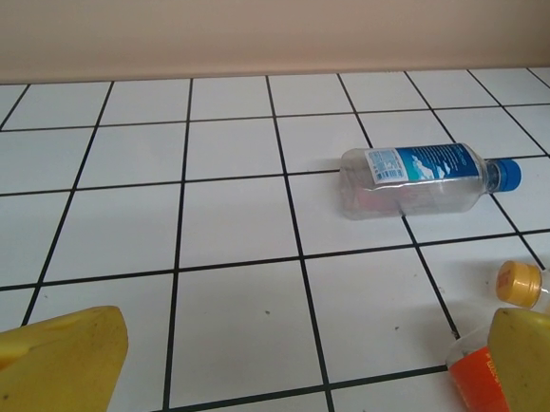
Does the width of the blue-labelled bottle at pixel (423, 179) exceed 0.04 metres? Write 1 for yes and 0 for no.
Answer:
1
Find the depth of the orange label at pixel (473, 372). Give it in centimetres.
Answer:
20.5
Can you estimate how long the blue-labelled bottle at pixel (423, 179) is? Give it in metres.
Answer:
0.164
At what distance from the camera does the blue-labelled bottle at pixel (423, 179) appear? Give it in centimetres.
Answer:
30.8
